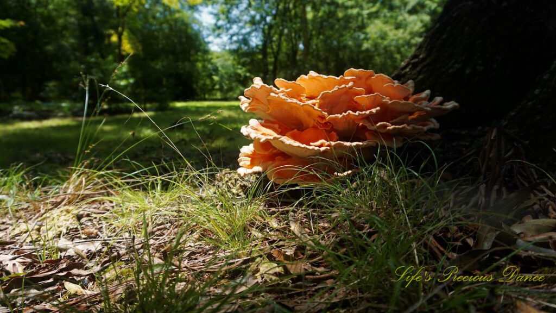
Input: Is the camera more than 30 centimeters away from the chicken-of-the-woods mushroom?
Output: Yes
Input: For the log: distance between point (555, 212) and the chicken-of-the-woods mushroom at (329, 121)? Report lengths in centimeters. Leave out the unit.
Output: 36.7
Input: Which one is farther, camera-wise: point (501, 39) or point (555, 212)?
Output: point (501, 39)
